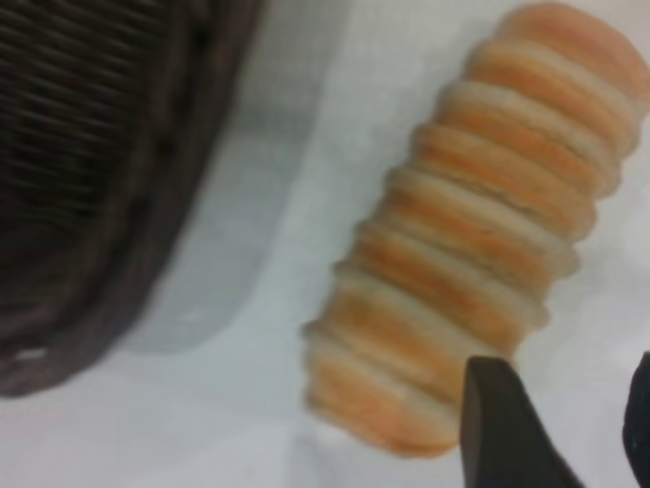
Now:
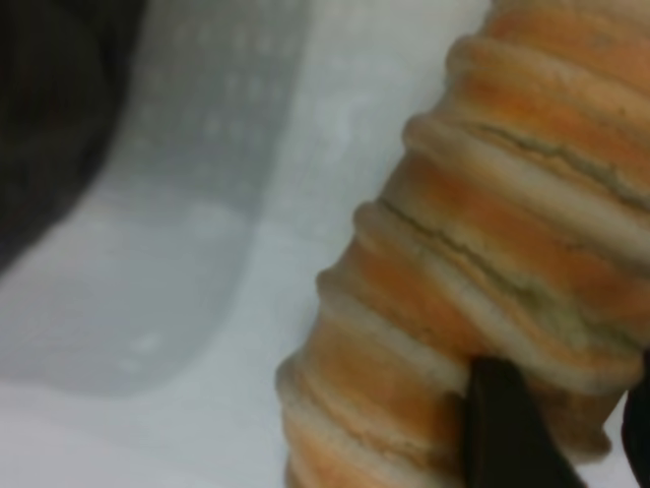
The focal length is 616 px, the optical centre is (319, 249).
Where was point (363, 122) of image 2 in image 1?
[330, 180]
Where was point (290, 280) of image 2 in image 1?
[283, 282]
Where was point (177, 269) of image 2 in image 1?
[205, 276]
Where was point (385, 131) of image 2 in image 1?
[344, 186]
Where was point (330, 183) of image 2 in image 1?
[309, 219]
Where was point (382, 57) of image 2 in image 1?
[342, 140]
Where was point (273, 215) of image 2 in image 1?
[271, 239]
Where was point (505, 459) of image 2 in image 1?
on the gripper
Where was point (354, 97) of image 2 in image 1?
[324, 164]
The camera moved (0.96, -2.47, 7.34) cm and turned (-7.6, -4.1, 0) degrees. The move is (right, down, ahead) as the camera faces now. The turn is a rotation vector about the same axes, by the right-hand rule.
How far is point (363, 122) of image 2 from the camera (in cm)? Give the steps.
Same point in image 1: (330, 180)
Lens distortion: small
Corrected for the turn = (330, 180) rotated by (7.6, 4.1, 0) degrees = (375, 95)
Shift in y = 95 − 122 = -27 px
Pixels from centre = 95 − 249 = -154 px
Depth = (focal length × move down − pixels from centre × move ahead) ÷ shift = (616 × (-2.47) − (-154) × 7.34) ÷ (-27) = (-1521.52 − (-1130.36)) ÷ (-27) = -391.16 ÷ (-27) = 14.5 cm
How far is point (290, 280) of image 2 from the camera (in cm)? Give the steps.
Same point in image 1: (283, 282)
Lens distortion: small
Corrected for the turn = (283, 282) rotated by (7.6, 4.1, 0) degrees = (327, 200)
Shift in y = 200 − 280 = -80 px
Pixels from centre = 200 − 249 = -49 px
Depth = (focal length × move down − pixels from centre × move ahead) ÷ shift = (616 × (-2.47) − (-49) × 7.34) ÷ (-80) = (-1521.52 − (-359.66)) ÷ (-80) = -1161.86 ÷ (-80) = 14.5 cm
